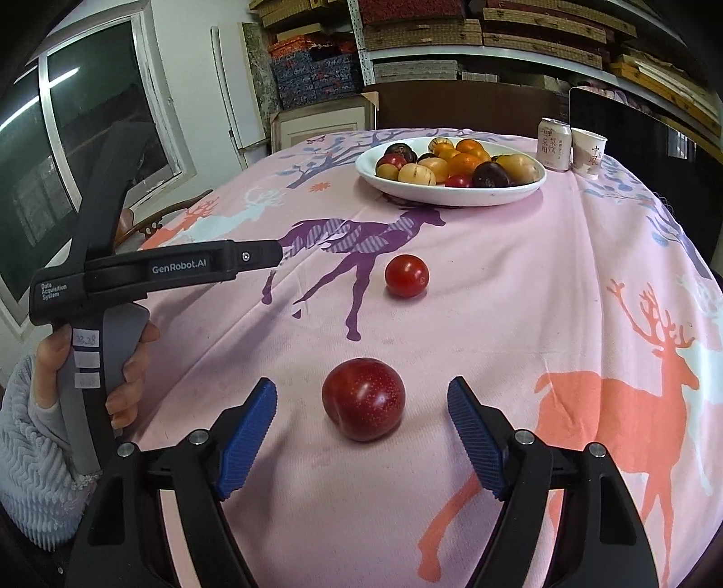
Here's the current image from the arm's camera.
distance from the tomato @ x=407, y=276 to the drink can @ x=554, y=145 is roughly 0.409 m
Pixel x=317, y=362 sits 0.168 m from the camera.
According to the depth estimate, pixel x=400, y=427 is 0.130 m from the camera.
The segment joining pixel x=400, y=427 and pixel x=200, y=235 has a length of 0.356 m.
